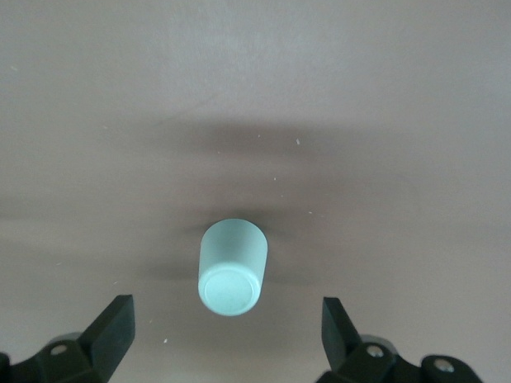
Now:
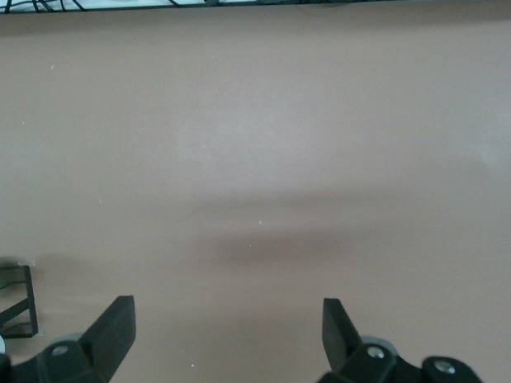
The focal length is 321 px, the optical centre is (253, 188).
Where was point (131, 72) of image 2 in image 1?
out of view
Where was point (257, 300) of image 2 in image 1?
[273, 263]
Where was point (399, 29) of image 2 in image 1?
out of view
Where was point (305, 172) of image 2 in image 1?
[394, 61]
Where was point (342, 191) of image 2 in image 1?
[448, 104]
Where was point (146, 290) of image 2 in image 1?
[96, 230]
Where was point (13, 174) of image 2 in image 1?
out of view
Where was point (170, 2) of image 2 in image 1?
out of view
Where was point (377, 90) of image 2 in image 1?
out of view
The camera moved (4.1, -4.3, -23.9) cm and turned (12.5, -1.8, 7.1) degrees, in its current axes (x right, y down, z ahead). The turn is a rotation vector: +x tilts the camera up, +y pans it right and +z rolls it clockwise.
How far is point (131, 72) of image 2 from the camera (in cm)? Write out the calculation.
In image 1: out of view, so can't triangulate
Depth by eye ~ 54.9 cm
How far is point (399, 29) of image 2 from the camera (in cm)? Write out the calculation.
In image 1: out of view, so can't triangulate
Depth by eye ~ 54.0 cm
